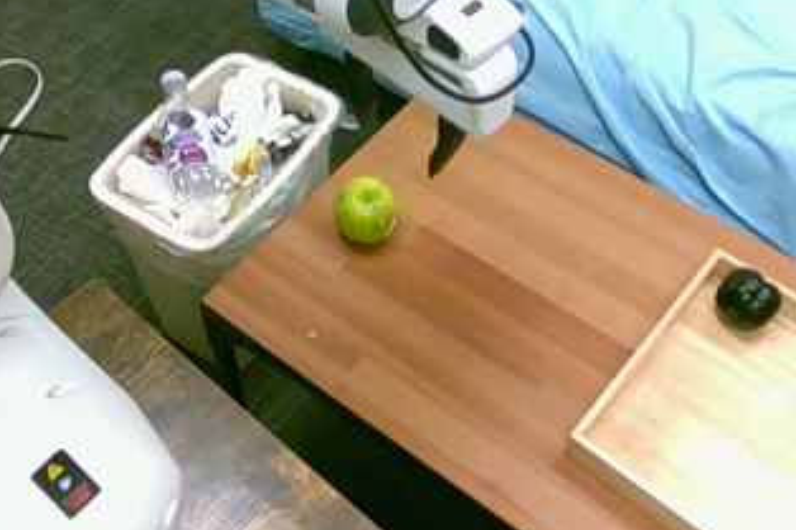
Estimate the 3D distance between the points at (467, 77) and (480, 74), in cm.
1.0
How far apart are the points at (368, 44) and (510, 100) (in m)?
0.136
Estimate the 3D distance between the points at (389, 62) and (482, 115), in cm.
10.6
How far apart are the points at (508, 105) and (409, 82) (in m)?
0.089
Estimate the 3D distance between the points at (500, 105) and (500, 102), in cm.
0.3
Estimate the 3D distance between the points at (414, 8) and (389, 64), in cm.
17.1
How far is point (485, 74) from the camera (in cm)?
78.2
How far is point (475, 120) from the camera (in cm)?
81.4
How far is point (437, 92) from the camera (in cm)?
83.5
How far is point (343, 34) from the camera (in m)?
0.894
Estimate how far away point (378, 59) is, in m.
0.873
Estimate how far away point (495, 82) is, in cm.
79.1
